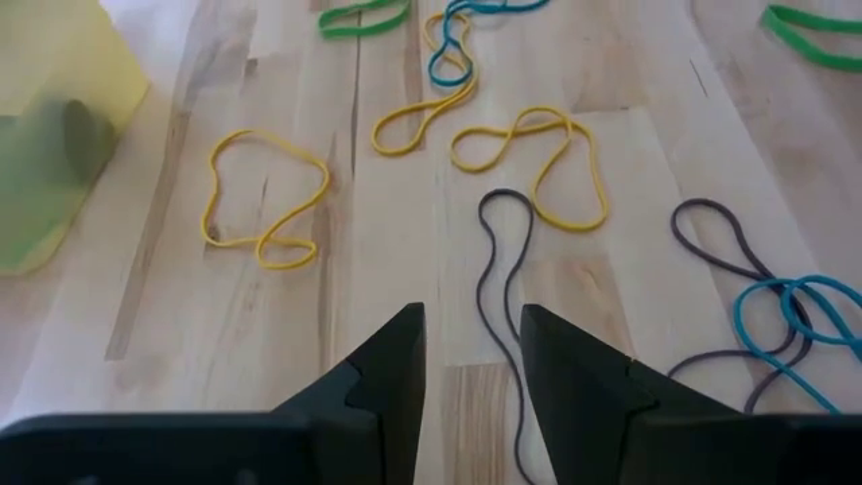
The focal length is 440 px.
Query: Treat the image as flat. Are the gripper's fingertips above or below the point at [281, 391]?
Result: above
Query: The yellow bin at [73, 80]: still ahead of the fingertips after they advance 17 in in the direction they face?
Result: no
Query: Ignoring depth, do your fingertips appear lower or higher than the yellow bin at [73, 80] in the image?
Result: lower
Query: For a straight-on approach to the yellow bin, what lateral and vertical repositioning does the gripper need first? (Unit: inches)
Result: 9.2 in to the left / 2.4 in up
